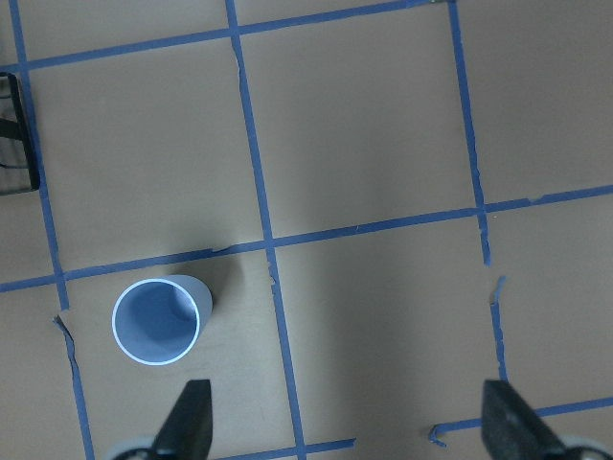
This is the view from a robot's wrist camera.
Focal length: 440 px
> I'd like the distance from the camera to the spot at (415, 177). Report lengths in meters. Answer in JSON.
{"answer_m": 0.503}
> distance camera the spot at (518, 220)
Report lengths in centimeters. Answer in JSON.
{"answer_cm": 51.0}
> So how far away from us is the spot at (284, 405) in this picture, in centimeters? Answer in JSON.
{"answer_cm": 50.8}
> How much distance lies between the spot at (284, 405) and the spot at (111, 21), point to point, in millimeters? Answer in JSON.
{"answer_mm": 467}
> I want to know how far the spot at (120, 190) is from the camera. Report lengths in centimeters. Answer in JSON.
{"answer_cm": 48.9}
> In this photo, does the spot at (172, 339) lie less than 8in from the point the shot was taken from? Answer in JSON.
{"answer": false}
